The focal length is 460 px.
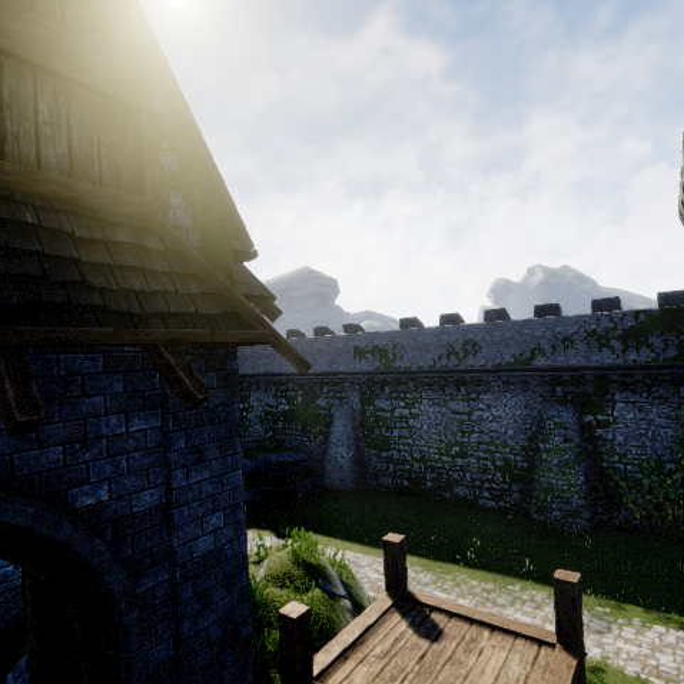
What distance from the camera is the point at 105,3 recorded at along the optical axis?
4.16 meters

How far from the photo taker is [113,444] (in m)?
3.93

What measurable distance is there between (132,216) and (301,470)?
28493 millimetres

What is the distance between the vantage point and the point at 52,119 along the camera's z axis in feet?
12.3

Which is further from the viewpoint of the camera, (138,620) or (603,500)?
(603,500)

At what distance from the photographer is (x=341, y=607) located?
8737 millimetres

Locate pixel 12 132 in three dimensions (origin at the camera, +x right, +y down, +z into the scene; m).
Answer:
(-2.58, -1.63, 3.49)

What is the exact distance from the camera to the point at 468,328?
85.9ft

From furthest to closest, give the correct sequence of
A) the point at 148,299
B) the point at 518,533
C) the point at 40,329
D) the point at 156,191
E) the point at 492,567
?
the point at 518,533
the point at 492,567
the point at 156,191
the point at 148,299
the point at 40,329

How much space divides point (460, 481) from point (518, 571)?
925cm

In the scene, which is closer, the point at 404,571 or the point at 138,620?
the point at 138,620

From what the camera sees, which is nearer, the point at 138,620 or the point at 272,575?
the point at 138,620

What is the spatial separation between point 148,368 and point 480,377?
24.1 metres

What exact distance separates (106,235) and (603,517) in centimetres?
2555

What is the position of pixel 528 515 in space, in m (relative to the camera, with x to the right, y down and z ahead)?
(9.76, 9.18, 24.37)

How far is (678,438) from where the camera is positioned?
2130 centimetres

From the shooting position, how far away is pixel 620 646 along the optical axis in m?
13.2

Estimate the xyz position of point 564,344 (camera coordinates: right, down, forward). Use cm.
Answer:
(1105, 15, 2347)

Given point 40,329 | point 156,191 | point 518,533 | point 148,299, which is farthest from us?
point 518,533

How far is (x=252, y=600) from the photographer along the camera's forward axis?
331 inches

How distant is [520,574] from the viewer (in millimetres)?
17551

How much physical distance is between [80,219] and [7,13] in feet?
5.15

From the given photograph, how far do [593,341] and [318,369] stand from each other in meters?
16.8
